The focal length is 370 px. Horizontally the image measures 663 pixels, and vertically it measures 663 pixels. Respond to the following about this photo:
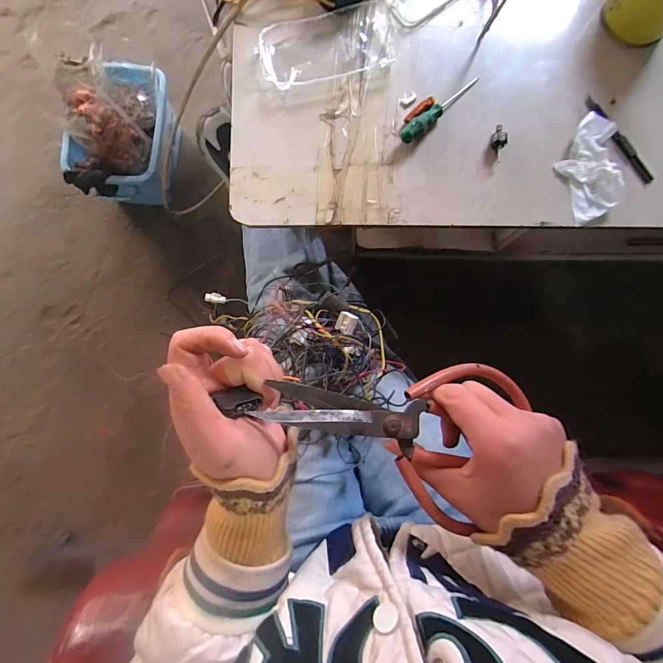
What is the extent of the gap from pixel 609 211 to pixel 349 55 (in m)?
0.383

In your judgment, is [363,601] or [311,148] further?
[311,148]

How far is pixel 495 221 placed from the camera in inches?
18.58

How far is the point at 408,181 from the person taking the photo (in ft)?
1.549

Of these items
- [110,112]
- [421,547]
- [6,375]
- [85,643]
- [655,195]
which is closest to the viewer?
[421,547]

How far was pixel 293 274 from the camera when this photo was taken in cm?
54.1

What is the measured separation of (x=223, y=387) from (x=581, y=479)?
9.42 inches

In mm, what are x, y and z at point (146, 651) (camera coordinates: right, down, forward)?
(-128, 222, 258)

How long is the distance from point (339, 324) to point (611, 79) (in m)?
0.479

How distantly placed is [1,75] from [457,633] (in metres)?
1.375

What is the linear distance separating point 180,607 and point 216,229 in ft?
2.614

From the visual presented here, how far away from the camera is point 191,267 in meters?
0.897

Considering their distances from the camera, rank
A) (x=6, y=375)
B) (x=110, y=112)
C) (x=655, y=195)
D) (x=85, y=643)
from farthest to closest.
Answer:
(x=6, y=375), (x=110, y=112), (x=655, y=195), (x=85, y=643)

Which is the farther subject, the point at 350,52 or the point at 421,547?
the point at 350,52

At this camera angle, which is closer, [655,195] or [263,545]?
[263,545]

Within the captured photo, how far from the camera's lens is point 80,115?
652 millimetres

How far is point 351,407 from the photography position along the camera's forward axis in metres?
0.253

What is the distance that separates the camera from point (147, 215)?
891mm

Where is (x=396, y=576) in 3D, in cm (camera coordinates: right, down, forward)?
(4.2, 15.7, 23.8)

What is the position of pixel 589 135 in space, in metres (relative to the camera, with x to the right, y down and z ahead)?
(0.319, -0.241, 0.458)

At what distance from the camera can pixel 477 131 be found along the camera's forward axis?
47.5 centimetres

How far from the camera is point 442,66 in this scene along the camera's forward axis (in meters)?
0.486

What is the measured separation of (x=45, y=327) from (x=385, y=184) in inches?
34.29
